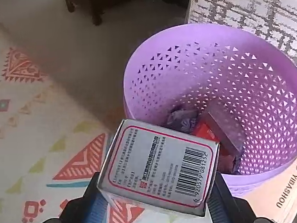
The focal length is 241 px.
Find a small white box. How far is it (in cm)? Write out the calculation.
Location: (160, 170)
Opposite edges: (107, 152), (213, 181)
Size in pixels = √((213 − 107)² + (181 − 152)²) = 110 px
Actual size ≈ 4.6 cm
Depth = focal length × actual size ÷ size in pixels = 241 × 4.6 ÷ 110 = 10.1 cm
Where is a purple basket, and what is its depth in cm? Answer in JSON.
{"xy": [269, 74], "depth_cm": 30.2}
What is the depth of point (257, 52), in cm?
29.9
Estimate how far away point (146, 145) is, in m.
0.102
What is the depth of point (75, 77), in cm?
128.8
